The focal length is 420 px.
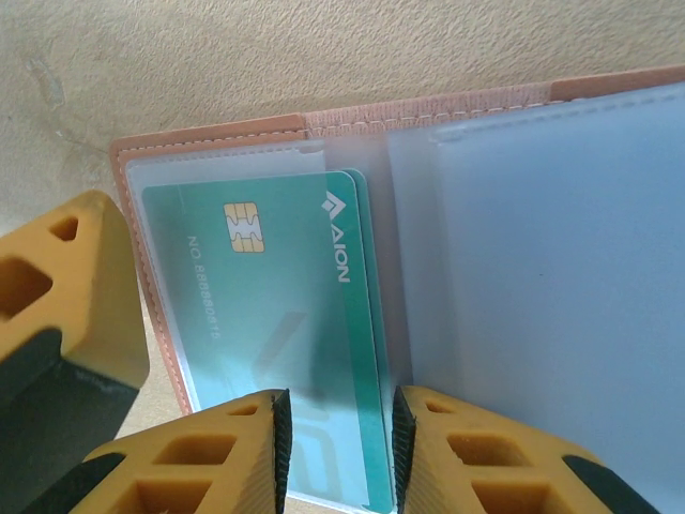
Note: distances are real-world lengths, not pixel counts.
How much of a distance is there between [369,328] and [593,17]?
67mm

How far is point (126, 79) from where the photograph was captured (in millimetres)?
102

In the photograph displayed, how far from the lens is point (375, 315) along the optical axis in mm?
91

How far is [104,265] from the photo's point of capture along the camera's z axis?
7.7cm

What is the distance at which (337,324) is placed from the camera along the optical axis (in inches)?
3.73

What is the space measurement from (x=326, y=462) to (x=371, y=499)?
0.60 inches

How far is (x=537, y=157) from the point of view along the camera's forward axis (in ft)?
0.229

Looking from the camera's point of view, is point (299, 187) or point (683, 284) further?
point (299, 187)

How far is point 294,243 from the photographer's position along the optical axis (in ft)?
0.302

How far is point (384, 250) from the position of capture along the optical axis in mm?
86

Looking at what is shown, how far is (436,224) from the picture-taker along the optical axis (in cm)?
8.0

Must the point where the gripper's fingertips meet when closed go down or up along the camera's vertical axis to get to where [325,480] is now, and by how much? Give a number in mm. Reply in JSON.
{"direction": "down", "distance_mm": 28}

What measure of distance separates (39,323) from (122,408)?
3.0 cm

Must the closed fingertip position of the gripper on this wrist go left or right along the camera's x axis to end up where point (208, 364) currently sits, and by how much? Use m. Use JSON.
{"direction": "left", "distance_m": 0.037}

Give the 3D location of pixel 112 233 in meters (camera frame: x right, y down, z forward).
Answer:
(-0.046, -0.004, 0.084)

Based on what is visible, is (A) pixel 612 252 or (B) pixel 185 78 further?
(B) pixel 185 78

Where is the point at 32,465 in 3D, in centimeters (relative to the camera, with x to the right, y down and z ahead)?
(-4.9, 3.3, 6.6)

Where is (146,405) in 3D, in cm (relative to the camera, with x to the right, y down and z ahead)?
(-6.9, 5.3, 14.8)

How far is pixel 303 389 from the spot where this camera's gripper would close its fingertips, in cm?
1.5

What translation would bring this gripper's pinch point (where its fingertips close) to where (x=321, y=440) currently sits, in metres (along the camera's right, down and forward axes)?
(-0.005, 0.015, 0.016)

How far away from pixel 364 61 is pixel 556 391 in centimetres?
7.3

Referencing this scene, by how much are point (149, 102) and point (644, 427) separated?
126 millimetres

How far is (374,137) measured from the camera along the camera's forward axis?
0.265ft

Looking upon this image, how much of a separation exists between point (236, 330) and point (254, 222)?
0.100 feet
